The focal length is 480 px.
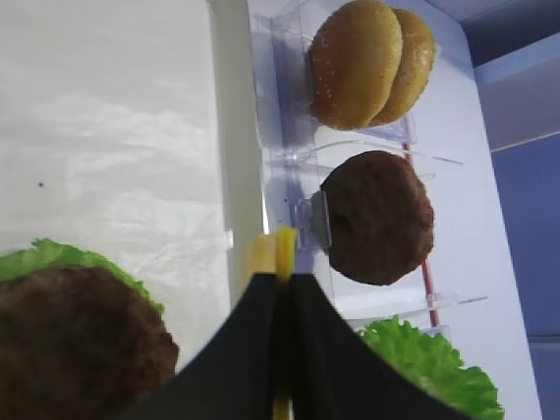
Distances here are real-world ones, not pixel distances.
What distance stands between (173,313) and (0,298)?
102 mm

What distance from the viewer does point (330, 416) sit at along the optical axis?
0.061 m

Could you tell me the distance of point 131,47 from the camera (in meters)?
0.286

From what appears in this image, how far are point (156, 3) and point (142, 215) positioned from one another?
0.140 meters

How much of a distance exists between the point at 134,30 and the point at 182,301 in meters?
0.164

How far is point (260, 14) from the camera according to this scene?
372mm

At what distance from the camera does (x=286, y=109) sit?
371 mm

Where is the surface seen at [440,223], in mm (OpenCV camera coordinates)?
(166, 14, 499)

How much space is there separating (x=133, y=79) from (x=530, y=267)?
919 mm

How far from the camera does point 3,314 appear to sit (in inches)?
6.95

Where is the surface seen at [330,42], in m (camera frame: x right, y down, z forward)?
(0.035, -0.116, 0.331)

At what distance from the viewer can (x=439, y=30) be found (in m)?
0.597

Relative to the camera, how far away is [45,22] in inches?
10.01

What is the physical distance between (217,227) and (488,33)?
1.842 feet

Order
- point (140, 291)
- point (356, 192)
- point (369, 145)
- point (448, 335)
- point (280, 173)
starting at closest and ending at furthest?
point (140, 291) < point (356, 192) < point (280, 173) < point (369, 145) < point (448, 335)

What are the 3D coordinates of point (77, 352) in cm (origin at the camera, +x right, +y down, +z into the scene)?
(-7.9, 5.6, 19.0)

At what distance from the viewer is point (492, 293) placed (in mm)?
545

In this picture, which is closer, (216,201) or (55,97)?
(55,97)

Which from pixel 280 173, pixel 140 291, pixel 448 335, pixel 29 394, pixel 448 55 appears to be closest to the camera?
pixel 29 394

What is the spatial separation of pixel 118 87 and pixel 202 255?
108 mm

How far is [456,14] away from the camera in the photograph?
2.050 ft

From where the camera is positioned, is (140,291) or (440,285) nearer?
(140,291)

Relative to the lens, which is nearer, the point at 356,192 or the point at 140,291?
the point at 140,291
